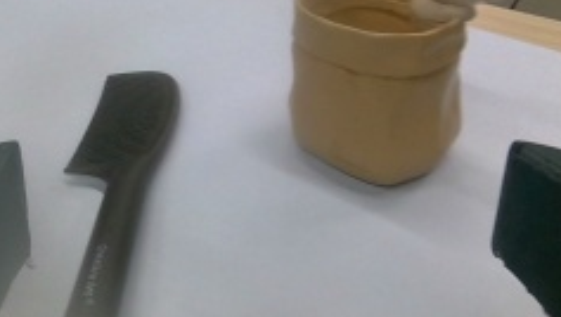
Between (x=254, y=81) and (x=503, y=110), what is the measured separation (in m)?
0.146

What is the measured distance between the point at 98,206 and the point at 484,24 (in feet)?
1.152

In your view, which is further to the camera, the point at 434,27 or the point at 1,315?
the point at 434,27

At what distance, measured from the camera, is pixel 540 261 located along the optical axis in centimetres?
8.9

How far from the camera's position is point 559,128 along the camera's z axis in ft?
0.975

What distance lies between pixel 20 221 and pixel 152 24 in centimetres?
34.2

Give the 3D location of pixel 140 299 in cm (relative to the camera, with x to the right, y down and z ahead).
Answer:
(-5.6, 5.6, 20.4)

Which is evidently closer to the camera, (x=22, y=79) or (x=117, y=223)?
(x=117, y=223)

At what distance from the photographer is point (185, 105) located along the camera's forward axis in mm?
310

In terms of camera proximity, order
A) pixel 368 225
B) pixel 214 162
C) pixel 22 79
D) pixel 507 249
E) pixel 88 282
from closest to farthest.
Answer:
1. pixel 507 249
2. pixel 88 282
3. pixel 368 225
4. pixel 214 162
5. pixel 22 79

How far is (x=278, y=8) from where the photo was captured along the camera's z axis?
420mm

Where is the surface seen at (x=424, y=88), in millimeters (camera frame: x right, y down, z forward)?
(61, -30, 229)

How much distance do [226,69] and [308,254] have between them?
163 mm

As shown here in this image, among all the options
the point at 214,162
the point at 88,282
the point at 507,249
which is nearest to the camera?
the point at 507,249

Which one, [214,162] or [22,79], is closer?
[214,162]

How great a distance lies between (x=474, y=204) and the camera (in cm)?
25.1

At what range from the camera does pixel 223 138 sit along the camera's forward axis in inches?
11.25

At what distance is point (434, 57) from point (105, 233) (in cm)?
15.5

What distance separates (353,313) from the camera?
20.4 cm

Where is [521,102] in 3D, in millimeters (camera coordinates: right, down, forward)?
(138, -33, 317)

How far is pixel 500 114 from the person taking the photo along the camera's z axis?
30.7 centimetres

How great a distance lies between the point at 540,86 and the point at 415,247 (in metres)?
0.164

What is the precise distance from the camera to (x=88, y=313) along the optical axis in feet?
0.574
